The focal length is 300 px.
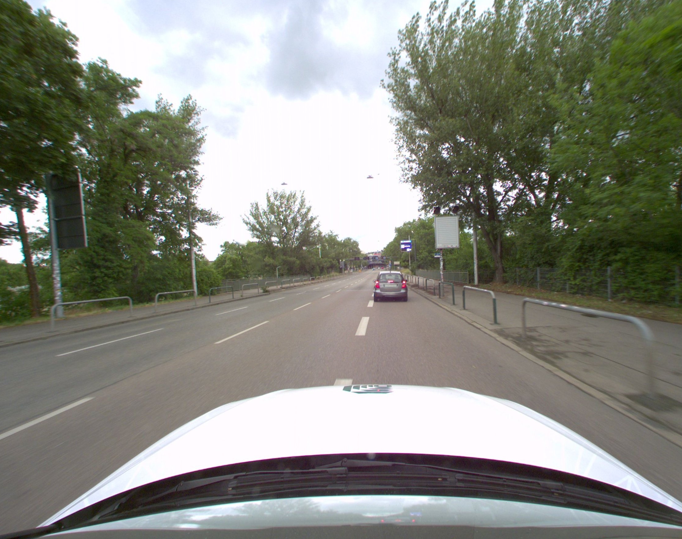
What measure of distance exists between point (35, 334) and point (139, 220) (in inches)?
578

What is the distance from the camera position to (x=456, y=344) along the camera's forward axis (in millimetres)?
5995

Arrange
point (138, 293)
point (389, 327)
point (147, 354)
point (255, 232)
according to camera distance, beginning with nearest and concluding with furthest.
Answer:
1. point (147, 354)
2. point (389, 327)
3. point (138, 293)
4. point (255, 232)

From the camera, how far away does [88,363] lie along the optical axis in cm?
582

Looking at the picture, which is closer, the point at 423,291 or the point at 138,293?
the point at 423,291

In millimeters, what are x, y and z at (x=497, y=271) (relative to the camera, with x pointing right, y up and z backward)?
(10903, -134, -19930)

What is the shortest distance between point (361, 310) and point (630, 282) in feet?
30.0

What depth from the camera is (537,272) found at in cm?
1547

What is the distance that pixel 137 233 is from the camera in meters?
18.2

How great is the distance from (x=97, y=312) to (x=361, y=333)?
47.7 feet

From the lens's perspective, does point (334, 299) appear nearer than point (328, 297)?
Yes

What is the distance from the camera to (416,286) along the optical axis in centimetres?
2456

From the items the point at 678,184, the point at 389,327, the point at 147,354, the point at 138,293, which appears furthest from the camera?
the point at 138,293

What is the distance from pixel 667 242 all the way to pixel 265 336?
37.6 ft

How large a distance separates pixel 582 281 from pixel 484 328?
25.8 feet

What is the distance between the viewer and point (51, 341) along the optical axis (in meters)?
8.97

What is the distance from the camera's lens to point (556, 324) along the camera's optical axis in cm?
701

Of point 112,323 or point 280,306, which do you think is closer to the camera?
point 112,323

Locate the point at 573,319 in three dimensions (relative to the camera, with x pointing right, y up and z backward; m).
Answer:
(6.05, -1.29, -7.30)

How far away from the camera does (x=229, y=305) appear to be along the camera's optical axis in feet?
55.1

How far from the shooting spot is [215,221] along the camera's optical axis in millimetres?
30820

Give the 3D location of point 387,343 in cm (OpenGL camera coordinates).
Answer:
(100, -156, -629)

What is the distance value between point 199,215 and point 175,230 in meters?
2.90
